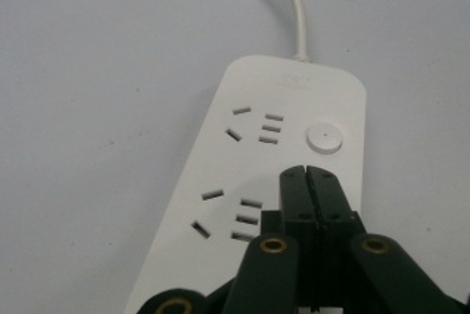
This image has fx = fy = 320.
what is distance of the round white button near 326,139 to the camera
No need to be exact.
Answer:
Approx. 13 centimeters.
